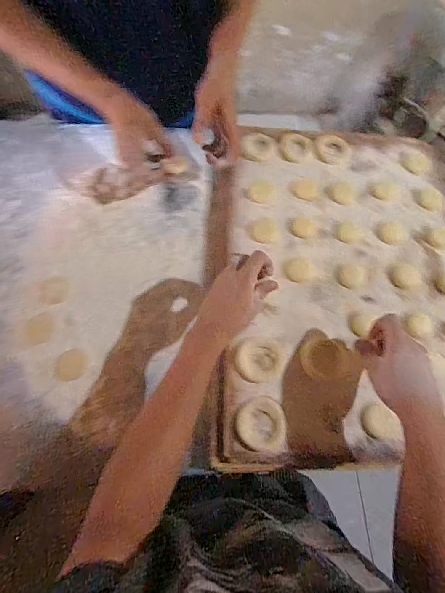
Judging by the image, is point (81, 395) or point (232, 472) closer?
point (232, 472)

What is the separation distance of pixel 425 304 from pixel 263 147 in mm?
401

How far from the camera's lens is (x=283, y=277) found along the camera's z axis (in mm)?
549

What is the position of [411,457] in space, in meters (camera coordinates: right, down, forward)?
(0.212, 0.176, 0.382)

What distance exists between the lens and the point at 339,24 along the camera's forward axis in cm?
149.1

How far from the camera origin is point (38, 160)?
65.6cm

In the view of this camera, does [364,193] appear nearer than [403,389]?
No

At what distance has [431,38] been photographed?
1.151m

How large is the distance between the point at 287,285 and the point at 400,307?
0.611 ft

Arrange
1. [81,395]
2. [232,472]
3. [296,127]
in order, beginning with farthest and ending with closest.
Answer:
[296,127]
[81,395]
[232,472]

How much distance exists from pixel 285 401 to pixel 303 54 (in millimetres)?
1850

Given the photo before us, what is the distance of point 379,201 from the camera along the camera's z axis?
0.582 m

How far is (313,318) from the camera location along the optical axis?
533mm

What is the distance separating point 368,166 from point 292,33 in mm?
1458

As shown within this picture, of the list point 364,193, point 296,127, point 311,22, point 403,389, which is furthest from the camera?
point 296,127

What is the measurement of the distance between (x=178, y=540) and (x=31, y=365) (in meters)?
0.333

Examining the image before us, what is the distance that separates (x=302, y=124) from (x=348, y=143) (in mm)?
1460

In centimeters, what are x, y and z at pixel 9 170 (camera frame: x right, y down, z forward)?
(-40.4, -24.5, 64.3)

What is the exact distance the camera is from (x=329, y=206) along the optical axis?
578mm

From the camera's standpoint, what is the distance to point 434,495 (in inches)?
14.36

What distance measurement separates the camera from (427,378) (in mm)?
386

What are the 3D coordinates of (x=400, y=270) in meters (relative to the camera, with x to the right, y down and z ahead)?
(0.308, -0.047, 0.551)

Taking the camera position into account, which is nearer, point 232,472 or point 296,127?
point 232,472
